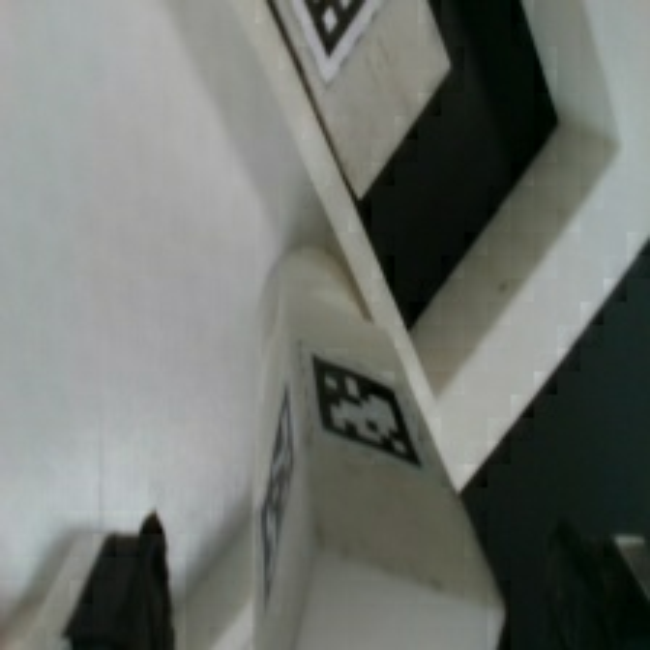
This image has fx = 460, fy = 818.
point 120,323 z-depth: 14.4 centimeters
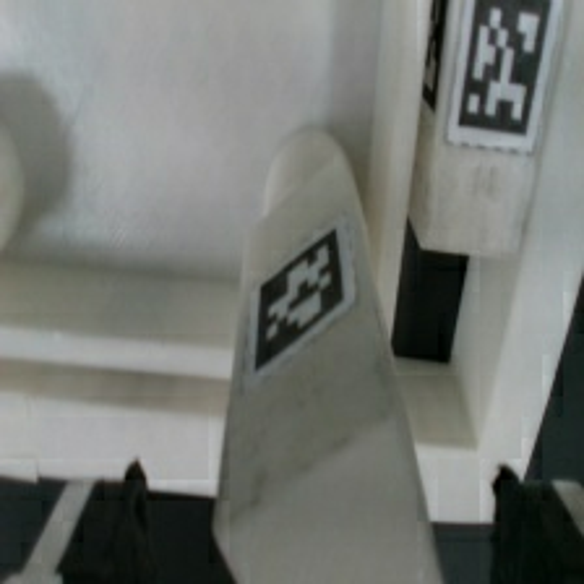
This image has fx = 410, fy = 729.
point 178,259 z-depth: 14.9 centimeters
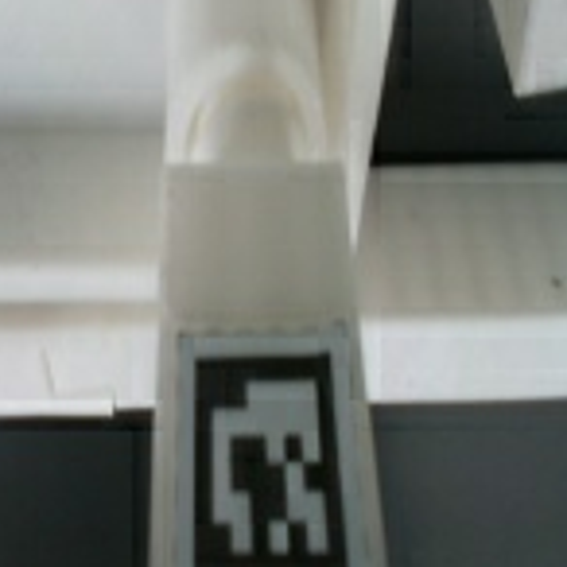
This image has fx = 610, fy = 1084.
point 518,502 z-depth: 26.5 centimeters
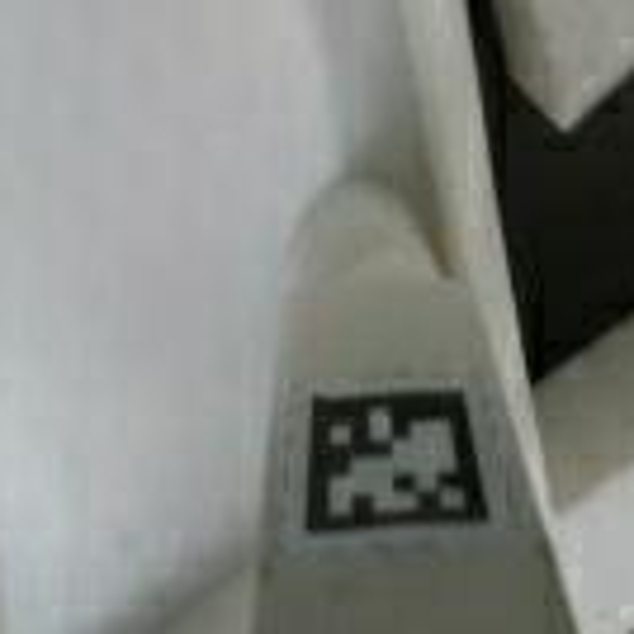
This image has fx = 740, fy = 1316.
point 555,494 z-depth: 13.8 centimeters
